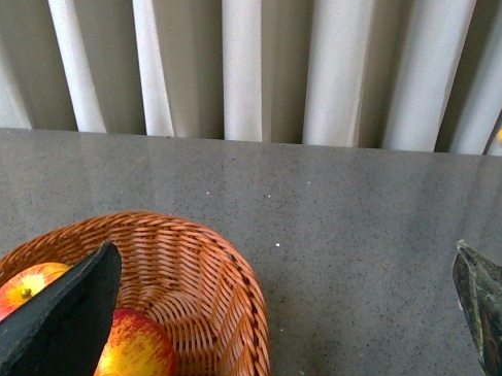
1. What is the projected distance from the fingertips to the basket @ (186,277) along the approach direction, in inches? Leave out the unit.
8.2
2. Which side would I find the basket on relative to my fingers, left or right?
left
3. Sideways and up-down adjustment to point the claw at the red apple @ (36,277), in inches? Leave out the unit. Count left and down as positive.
(+6.7, +6.4)
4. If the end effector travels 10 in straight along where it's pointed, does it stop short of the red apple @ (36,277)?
no
